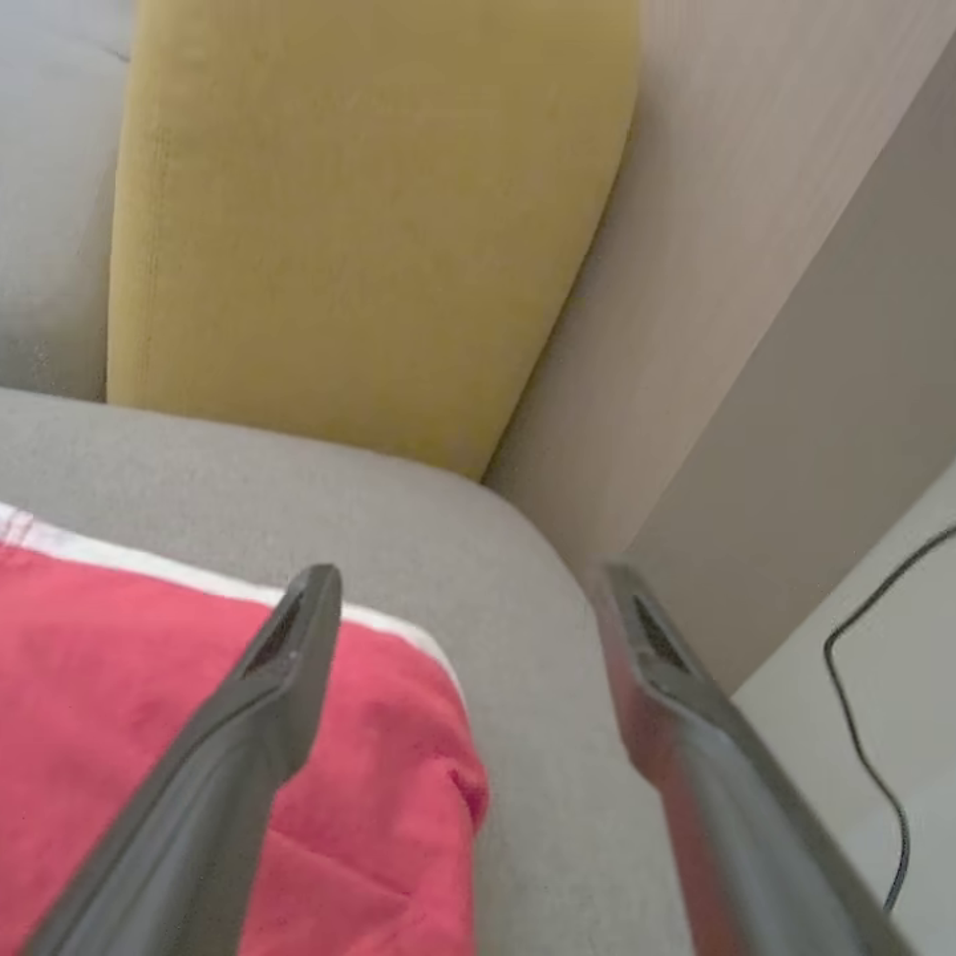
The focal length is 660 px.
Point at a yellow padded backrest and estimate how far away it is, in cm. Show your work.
Location: (367, 198)
Opposite edges: (115, 189), (591, 244)
Size in the image = √((591 - 115)² + (244 - 189)²) = 479 px
Real size ≈ 30.9 cm
Distance from the camera = focal length × real size / size in the image = 660 × 30.9 / 479 = 42.6 cm
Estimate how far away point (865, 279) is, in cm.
36.5
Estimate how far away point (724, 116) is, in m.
0.37
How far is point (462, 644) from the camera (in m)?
0.33
